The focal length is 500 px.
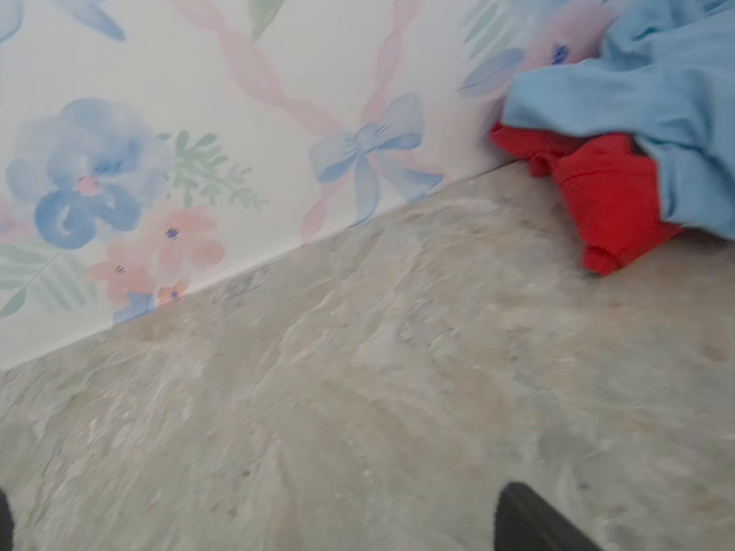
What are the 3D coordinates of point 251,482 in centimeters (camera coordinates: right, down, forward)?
(-8.1, 13.0, 34.5)

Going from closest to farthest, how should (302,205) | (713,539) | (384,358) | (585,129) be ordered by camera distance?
(713,539) < (384,358) < (585,129) < (302,205)

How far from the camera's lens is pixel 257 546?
1.027 ft

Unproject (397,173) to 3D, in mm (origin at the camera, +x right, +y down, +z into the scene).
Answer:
(31, -114, 604)

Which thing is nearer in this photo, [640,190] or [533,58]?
[640,190]

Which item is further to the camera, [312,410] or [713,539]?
[312,410]

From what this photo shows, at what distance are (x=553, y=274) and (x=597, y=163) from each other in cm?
9.2

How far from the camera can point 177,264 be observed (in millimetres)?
528

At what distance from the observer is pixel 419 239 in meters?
0.53

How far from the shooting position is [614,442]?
0.34 meters

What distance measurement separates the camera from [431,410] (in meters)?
0.37

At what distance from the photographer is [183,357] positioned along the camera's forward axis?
444 mm

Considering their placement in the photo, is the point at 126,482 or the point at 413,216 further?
the point at 413,216

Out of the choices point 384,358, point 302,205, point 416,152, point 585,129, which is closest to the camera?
point 384,358

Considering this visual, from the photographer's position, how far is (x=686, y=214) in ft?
1.39

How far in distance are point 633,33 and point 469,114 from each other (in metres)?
0.17

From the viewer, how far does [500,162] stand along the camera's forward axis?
66.4 centimetres

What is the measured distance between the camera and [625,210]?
43.7cm

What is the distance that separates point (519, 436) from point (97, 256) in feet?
1.34

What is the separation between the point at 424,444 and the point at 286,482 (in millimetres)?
93

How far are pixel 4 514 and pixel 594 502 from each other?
30.6 cm

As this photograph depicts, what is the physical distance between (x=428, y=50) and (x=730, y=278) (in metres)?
0.32

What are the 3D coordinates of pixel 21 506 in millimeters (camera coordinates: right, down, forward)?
(-257, 163, 344)
